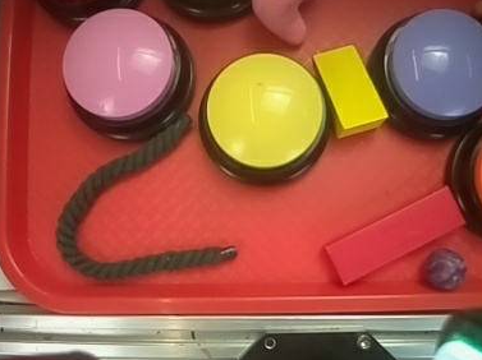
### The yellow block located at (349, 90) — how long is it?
5.9 cm

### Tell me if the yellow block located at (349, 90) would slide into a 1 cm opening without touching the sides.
No

